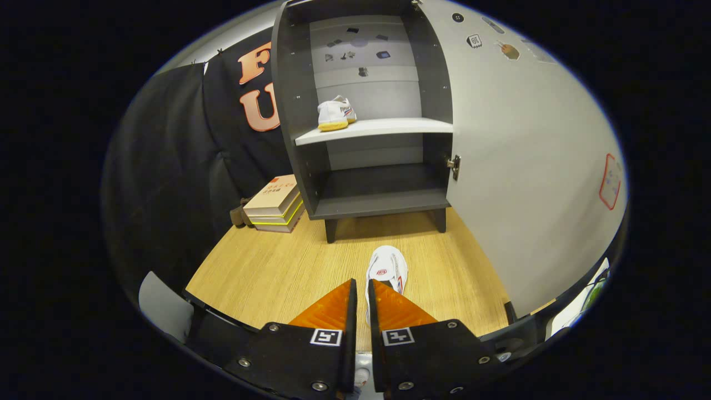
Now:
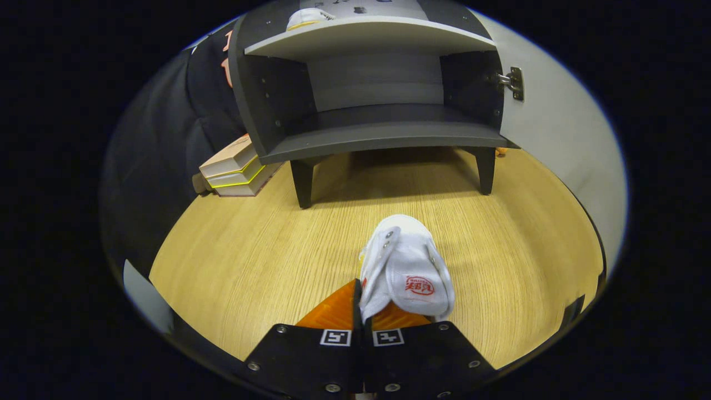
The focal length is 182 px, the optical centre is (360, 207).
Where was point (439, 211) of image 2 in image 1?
[411, 245]
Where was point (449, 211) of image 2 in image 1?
[417, 244]
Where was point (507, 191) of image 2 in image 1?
[457, 229]
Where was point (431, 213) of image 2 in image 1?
[406, 245]
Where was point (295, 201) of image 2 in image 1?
[324, 238]
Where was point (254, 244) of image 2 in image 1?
[299, 265]
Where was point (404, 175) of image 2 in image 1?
[392, 220]
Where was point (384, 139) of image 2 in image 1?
[378, 210]
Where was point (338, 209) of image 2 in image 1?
[351, 243]
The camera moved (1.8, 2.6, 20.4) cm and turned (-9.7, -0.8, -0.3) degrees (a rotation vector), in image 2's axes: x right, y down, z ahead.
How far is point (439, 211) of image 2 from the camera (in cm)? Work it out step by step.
In image 1: (411, 245)
Lens distortion: too large to triangulate
Depth by eye ≈ 25.3 cm
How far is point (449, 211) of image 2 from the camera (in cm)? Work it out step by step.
In image 1: (417, 244)
Lens distortion: too large to triangulate
Depth by eye ≈ 24.9 cm
